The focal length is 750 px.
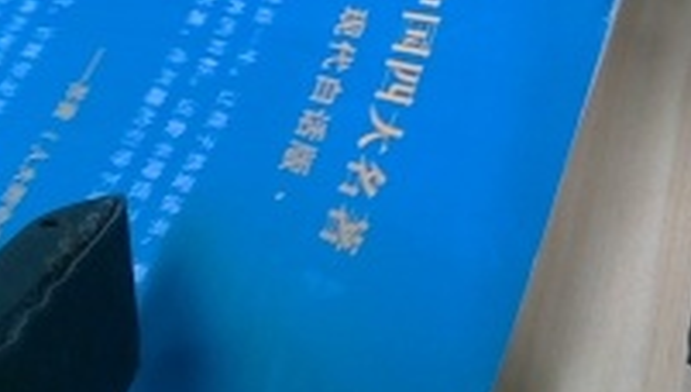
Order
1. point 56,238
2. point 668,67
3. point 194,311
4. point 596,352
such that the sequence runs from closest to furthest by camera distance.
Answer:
point 56,238 → point 194,311 → point 596,352 → point 668,67

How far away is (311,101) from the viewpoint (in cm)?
12.0

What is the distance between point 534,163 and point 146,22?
7.1 cm

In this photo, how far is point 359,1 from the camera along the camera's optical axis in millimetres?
126

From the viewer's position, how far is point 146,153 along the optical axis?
12.0cm

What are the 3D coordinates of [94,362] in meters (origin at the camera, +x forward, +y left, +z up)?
(0.080, 0.027, -0.018)

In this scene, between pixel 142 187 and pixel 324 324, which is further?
pixel 142 187

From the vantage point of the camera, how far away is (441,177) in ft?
0.338

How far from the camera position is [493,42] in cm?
12.0

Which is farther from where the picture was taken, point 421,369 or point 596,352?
point 596,352

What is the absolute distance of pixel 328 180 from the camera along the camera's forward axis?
0.369ft

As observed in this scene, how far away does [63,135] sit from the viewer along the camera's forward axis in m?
0.122

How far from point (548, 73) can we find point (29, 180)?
0.276 feet

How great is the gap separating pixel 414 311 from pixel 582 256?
5.9 centimetres

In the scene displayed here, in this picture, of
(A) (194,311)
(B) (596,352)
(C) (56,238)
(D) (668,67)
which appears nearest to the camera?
(C) (56,238)

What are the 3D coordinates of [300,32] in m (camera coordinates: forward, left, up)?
(0.125, 0.008, 0.027)

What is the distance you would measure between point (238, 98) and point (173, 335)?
41mm

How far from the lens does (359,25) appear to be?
0.409ft

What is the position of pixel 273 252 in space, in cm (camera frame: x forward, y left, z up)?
(11.1, 1.1, -0.8)

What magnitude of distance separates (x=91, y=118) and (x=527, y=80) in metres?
0.071

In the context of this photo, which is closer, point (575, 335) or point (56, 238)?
point (56, 238)

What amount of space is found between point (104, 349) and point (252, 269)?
0.032 m

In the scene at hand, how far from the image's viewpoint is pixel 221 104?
0.399 feet
